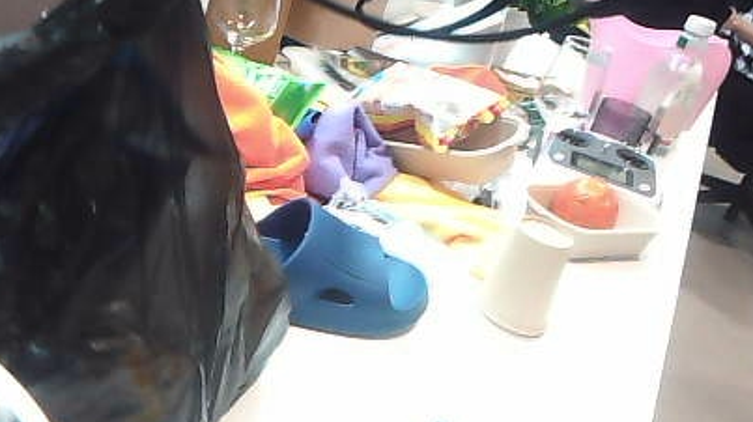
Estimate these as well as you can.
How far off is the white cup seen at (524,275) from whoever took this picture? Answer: 80.8 cm
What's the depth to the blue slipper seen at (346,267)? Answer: 74.6 cm
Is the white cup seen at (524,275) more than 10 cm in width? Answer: no
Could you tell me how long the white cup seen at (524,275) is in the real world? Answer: 11.2 cm
